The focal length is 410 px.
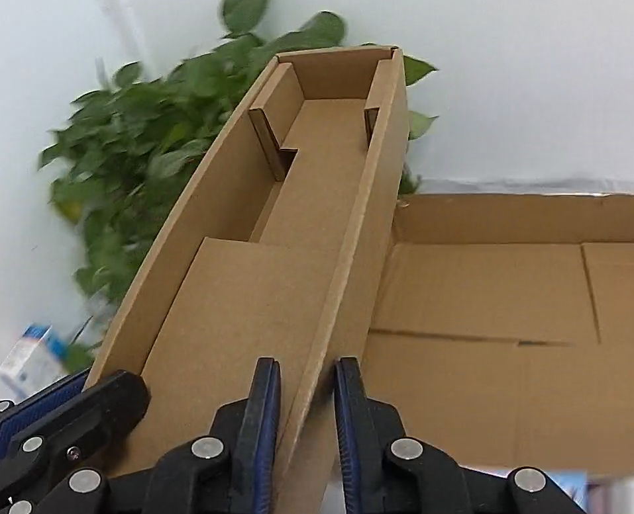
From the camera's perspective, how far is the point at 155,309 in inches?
6.62

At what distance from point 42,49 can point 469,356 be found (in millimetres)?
814

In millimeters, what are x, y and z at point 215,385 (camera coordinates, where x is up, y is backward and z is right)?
(-51, -150, -40)

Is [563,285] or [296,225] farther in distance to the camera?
[563,285]

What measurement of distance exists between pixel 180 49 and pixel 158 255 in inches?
24.96

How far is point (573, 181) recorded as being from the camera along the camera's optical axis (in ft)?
1.83

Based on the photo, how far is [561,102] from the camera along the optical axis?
488 millimetres

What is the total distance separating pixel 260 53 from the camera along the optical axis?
0.49m

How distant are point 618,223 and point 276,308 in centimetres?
48.3

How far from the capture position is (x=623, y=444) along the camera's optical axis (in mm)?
267

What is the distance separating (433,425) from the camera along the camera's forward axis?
1.213 feet

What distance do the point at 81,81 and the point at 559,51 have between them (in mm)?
797

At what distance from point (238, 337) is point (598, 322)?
16.56 inches

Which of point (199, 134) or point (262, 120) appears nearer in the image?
point (262, 120)

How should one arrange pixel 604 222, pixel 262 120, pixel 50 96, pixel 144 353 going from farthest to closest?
pixel 50 96
pixel 604 222
pixel 262 120
pixel 144 353

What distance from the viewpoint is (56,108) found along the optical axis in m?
0.58

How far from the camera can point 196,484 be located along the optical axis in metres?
0.07

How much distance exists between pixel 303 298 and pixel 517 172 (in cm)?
56.0

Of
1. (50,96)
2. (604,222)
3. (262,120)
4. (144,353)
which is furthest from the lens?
(50,96)

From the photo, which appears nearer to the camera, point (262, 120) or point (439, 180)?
point (262, 120)

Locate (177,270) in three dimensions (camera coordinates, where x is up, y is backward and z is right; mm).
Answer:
(-6, -181, -65)

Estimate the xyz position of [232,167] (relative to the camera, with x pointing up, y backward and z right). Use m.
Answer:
(0.049, -0.215, -0.046)

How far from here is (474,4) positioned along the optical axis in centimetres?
45.0
